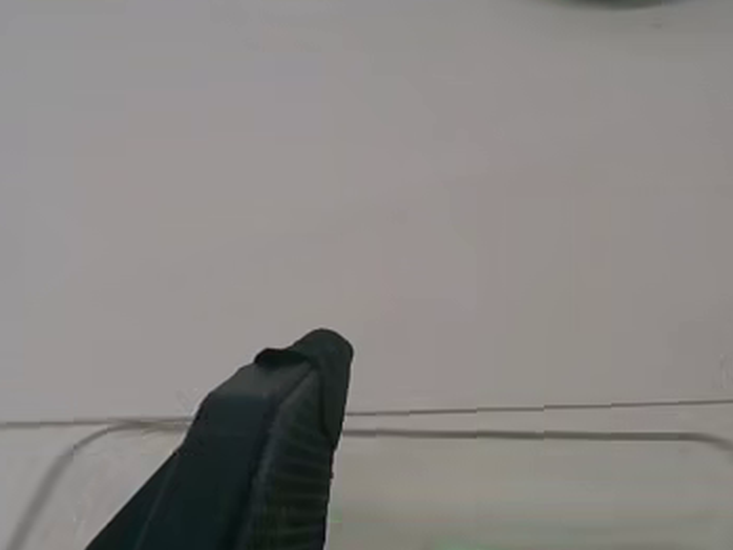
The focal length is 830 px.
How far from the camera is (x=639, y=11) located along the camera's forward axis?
0.467m

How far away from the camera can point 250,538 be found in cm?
6.7

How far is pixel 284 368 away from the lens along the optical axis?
91 millimetres

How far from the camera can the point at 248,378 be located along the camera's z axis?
8.7 centimetres

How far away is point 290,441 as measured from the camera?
77 millimetres

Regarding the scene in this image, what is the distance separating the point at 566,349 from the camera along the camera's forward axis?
0.272 metres
